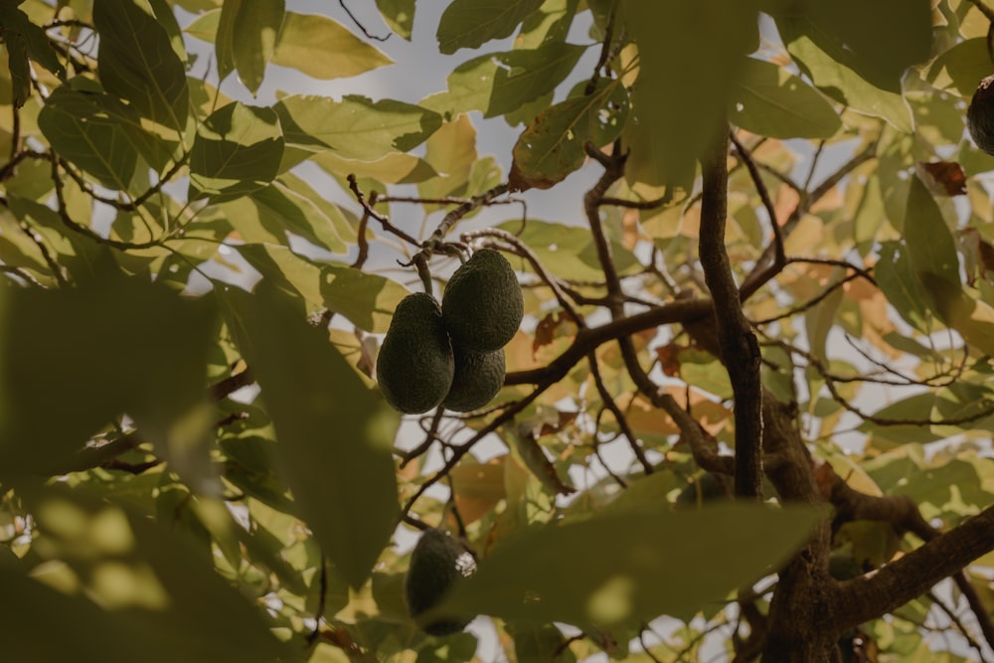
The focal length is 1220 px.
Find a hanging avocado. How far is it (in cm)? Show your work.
Position in the image: (436, 580)
Edges: (431, 634), (440, 530)
Size in pixels = sqrt((440 - 431)**2 + (634 - 530)**2) = 104 px
Physical size ~ 10.3 cm
Depth = focal length * physical size / size in pixels = 1220 * 10.3 / 104 = 120.8 cm
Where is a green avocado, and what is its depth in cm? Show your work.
Position in the image: (415, 357)
Edges: (412, 414), (419, 292)
Size in pixels = sqrt((419 - 412)**2 + (414 - 292)**2) = 122 px
Physical size ~ 10.1 cm
Depth = focal length * physical size / size in pixels = 1220 * 10.1 / 122 = 101.0 cm
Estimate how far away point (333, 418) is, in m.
0.528
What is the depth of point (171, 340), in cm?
49.6
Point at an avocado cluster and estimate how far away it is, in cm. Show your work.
Position in the image: (452, 340)
Edges: (397, 408), (510, 264)
Size in pixels = sqrt((510 - 397)**2 + (408 - 264)**2) = 183 px
Physical size ~ 15.4 cm
Depth = focal length * physical size / size in pixels = 1220 * 15.4 / 183 = 102.7 cm
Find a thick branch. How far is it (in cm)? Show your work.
Position in the image: (733, 325)
Edges: (718, 140), (753, 495)
Size in pixels = sqrt((753 - 718)**2 + (495 - 140)**2) = 357 px
Physical size ~ 29.8 cm
Depth = focal length * physical size / size in pixels = 1220 * 29.8 / 357 = 101.8 cm
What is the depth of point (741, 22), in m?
0.486
